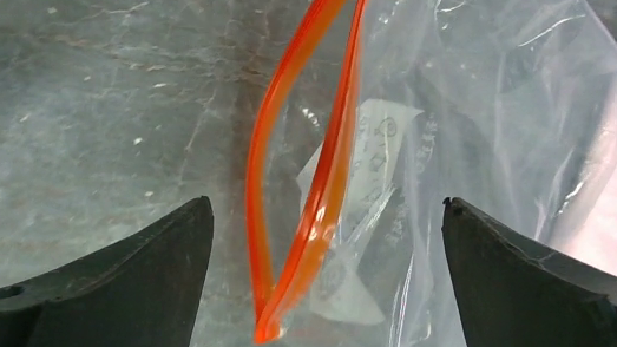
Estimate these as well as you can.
Would the hand remain short of the bag at (485, 78) following a 20 centimetres forward move along its axis? Nope.
Is the gripper more to the left than the bag at (485, 78) is? Yep.
What is the fingertip distance to the white printed label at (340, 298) in centimeters? Use a full sentence. The white printed label lies roughly 15 centimetres from the fingertips.
